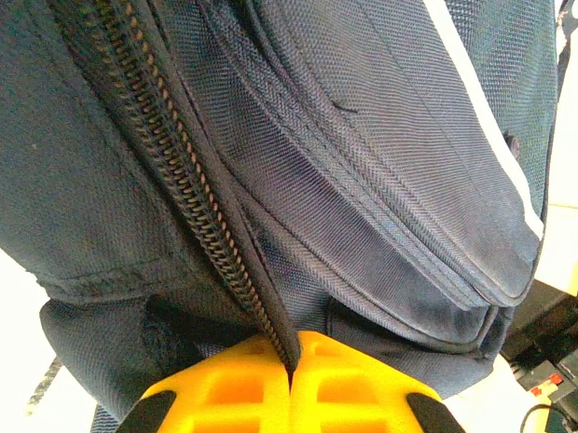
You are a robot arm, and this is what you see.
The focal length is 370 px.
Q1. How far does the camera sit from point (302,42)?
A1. 7.6cm

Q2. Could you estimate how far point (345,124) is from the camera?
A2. 8.4cm

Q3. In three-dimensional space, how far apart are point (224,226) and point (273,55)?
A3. 3.6cm

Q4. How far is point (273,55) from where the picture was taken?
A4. 7.5cm

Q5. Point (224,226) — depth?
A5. 7.4cm

